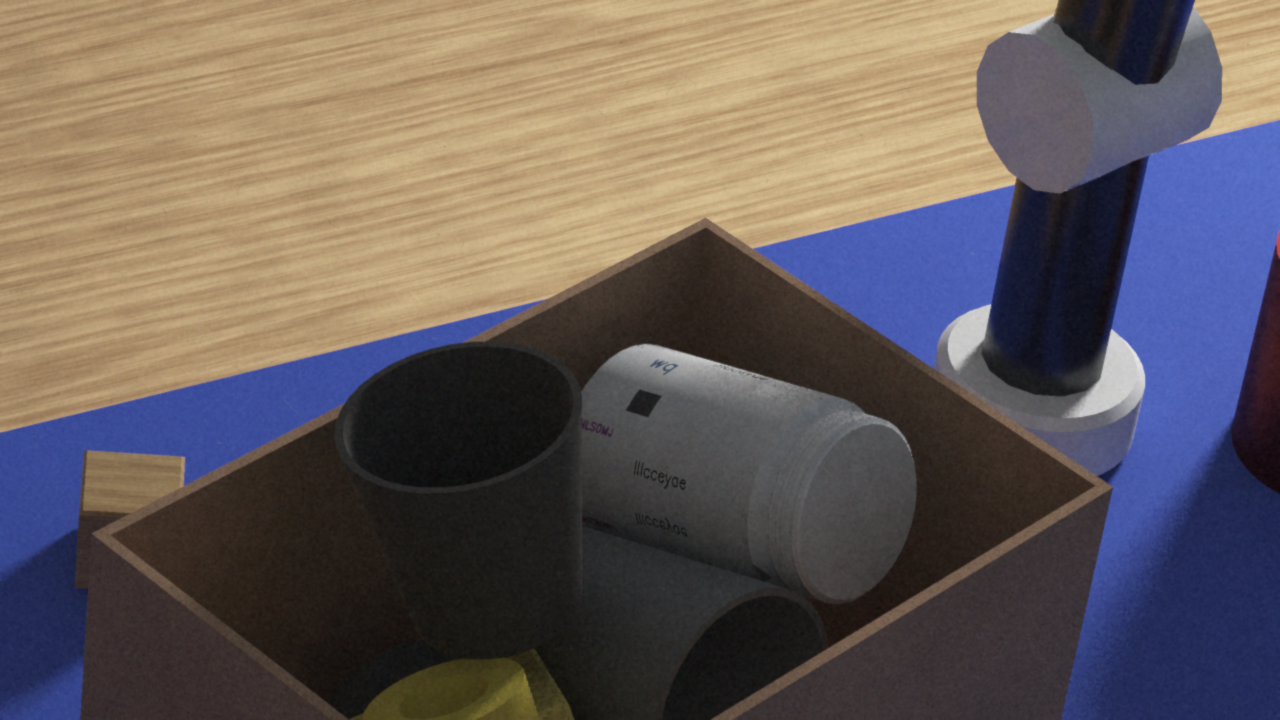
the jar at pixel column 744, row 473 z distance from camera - 171 cm.
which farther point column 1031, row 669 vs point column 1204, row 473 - Point column 1204, row 473.
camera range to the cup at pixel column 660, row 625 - 169 cm.
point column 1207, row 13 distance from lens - 386 cm.
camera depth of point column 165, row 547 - 167 cm.
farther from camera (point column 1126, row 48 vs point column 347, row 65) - Point column 347, row 65.
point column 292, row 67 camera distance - 366 cm.
